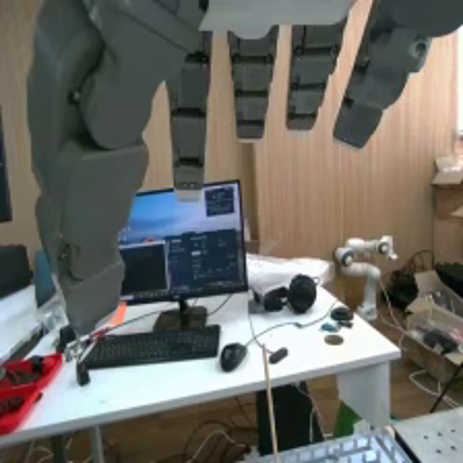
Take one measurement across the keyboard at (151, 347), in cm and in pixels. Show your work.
Real size ≈ 43.2 cm
Endpoints: (89, 354), (218, 340)
Apparent size = √((218 - 89)² + (354 - 340)²) = 130 px
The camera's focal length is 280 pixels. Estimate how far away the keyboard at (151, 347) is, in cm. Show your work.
Distance = focal length · real size / apparent size = 280 · 43.2 / 130 = 93.0 cm
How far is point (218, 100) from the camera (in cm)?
269.8
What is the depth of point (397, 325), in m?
2.547
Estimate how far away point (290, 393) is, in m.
1.120
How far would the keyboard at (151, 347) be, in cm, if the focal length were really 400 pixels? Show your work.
Distance = focal length · real size / apparent size = 400 · 43.2 / 130 = 132.9 cm
